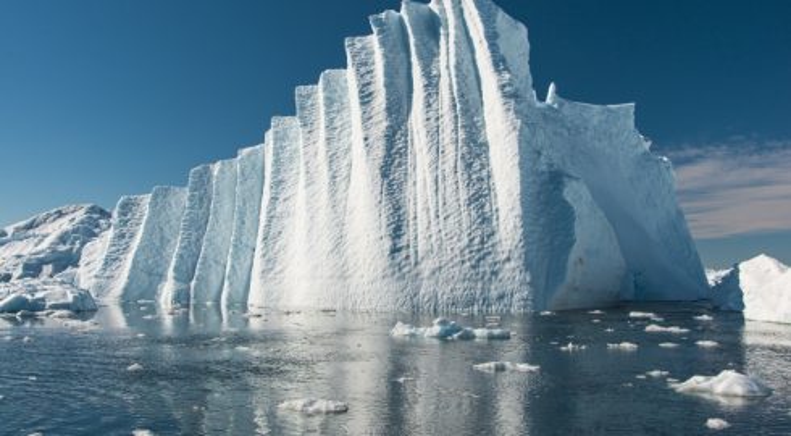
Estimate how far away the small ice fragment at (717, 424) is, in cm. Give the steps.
Edges: (705, 424), (730, 424)
Physical span ≈ 33.5 cm
Span in the image = 730 - 705 = 25 px
Focal length ≈ 750 px
Distance = focal length · physical span / span in the image = 750 · 33.5 / 25 = 1005.0 cm
